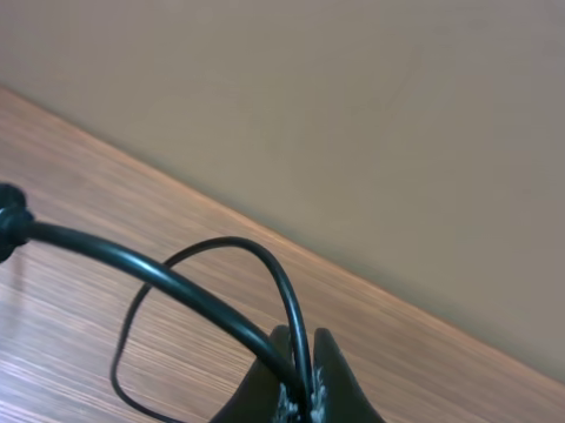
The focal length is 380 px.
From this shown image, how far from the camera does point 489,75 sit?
11.14 inches

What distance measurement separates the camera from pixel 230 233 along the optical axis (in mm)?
430

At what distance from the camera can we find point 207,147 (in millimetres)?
423

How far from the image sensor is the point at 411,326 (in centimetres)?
42.8

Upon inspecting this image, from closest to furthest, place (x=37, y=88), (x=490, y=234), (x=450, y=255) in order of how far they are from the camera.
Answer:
(x=490, y=234), (x=450, y=255), (x=37, y=88)

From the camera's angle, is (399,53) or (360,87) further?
(360,87)

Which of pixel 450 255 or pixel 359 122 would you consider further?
pixel 450 255

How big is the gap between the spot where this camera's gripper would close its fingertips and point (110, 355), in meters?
0.27

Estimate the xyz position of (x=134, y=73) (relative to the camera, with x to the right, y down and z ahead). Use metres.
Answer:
(-0.149, -0.140, 0.395)

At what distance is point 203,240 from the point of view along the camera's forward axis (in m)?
0.41

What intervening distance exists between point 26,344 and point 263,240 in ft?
0.77

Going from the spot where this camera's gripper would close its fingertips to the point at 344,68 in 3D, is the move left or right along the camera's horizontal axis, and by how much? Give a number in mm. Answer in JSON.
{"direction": "right", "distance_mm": 47}

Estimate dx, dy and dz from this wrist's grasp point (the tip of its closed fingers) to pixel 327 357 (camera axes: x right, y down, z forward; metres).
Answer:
(0.004, -0.005, -0.021)

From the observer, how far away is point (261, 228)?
0.45 metres

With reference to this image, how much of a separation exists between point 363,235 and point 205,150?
19.9 centimetres

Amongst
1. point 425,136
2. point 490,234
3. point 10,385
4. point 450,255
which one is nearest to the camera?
point 10,385

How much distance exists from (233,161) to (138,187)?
10.9 cm

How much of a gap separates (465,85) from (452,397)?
1.013 feet

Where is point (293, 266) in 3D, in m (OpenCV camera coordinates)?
(0.013, 0.061, 0.429)

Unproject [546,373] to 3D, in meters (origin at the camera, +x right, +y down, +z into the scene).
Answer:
(0.329, 0.202, 0.450)

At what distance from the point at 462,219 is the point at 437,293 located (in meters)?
0.12

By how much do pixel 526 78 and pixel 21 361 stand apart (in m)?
0.43

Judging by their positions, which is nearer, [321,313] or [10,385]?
[10,385]

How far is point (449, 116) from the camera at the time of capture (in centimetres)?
31.3

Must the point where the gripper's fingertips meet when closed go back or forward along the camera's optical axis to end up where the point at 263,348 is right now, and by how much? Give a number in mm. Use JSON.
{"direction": "back", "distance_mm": 23}

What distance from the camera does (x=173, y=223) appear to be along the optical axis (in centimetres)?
41.3

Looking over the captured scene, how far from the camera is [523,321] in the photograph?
1.387 feet
